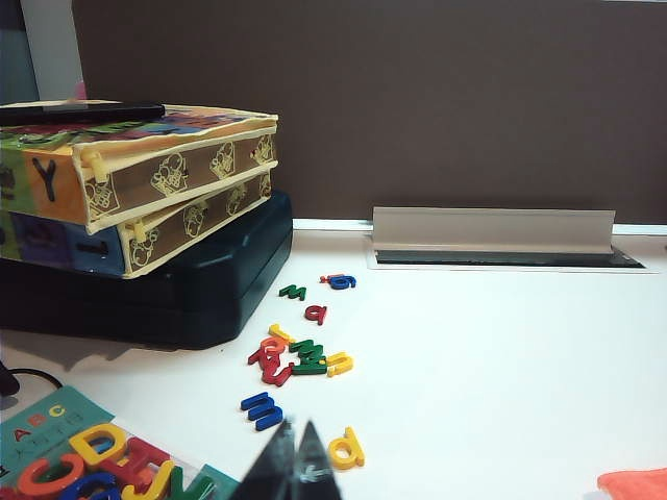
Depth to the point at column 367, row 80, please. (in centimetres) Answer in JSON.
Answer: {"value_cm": 66.8}
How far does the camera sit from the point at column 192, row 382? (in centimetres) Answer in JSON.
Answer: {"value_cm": 40.0}
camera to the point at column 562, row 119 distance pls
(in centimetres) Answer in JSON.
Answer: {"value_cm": 69.4}
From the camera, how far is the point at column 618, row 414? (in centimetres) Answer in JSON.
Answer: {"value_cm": 37.6}
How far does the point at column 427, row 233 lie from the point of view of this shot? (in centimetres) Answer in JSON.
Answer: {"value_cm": 72.3}
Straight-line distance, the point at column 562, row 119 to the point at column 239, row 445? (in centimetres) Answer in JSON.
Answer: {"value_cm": 62.6}
